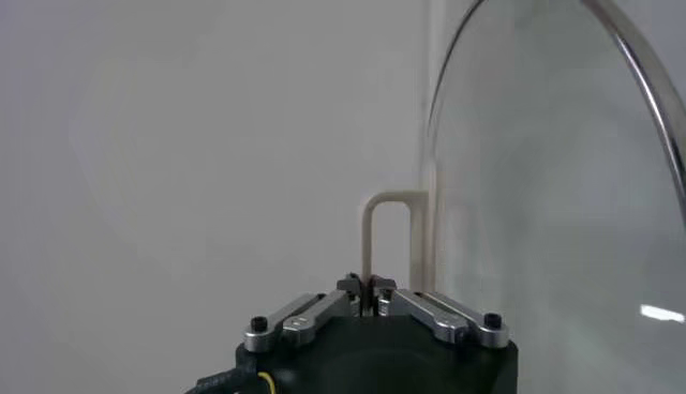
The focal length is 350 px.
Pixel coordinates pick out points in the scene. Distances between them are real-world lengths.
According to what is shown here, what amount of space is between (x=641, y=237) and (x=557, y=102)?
86mm

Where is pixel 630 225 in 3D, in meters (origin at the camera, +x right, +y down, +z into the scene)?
(0.116, 0.010, 0.142)

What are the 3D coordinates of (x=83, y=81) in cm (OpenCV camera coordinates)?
(-39.0, -17.5, 51.5)

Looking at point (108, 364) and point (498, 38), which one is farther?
point (108, 364)

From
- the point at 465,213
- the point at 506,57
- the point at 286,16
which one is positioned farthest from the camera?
the point at 286,16

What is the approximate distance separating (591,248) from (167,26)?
58.1 cm

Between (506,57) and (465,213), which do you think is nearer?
(506,57)

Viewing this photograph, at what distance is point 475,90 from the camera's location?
0.314 m

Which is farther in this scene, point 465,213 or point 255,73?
point 255,73

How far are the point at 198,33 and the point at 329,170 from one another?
276 millimetres

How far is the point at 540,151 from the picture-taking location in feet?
0.680

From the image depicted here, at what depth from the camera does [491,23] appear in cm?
28.2

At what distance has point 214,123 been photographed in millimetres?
515

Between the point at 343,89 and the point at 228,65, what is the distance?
171 millimetres

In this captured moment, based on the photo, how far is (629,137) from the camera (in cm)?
14.3

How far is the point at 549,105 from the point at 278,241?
1.332 ft

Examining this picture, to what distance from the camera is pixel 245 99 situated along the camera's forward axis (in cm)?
51.4

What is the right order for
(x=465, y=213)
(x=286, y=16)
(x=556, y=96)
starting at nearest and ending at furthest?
(x=556, y=96) → (x=465, y=213) → (x=286, y=16)

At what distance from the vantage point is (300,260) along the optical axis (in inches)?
20.59

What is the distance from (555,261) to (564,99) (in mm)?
87

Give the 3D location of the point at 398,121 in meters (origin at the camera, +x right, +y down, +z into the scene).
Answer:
(0.075, -0.115, 0.514)

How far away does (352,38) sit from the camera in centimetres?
51.0

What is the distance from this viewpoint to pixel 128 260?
1.721 ft
